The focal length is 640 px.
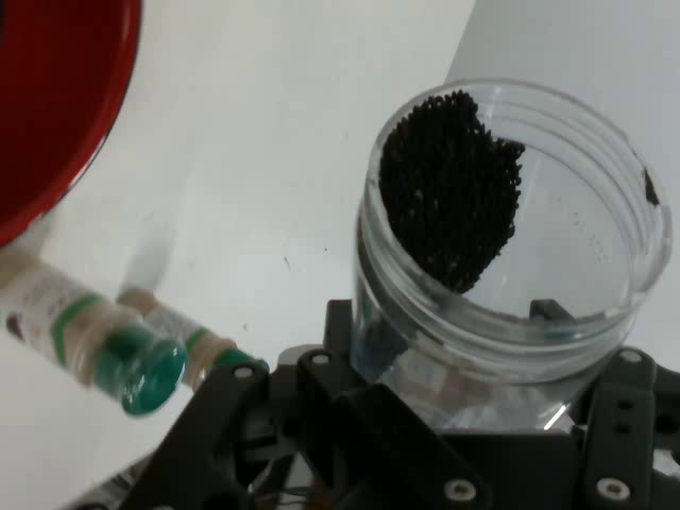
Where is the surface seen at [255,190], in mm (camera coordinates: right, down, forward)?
(-66, -49, 494)

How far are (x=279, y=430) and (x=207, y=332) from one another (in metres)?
0.268

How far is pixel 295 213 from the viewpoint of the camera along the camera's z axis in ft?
1.869

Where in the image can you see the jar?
[510, 256]

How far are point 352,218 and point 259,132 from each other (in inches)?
9.71

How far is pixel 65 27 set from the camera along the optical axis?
0.243 meters

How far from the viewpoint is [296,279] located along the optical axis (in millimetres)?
635

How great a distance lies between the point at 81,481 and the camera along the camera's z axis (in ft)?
1.478

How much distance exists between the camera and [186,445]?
11.1 cm

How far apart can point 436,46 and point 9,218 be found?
0.556m

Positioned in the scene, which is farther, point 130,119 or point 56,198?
point 130,119

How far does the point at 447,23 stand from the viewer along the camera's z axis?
27.63 inches

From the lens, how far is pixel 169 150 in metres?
0.386

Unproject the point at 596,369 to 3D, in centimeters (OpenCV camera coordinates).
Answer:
(5.5, 2.5, 14.0)

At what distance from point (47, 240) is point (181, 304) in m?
0.146

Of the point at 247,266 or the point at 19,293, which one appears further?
the point at 247,266

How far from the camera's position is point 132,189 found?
14.66 inches

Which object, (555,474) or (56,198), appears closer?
(555,474)
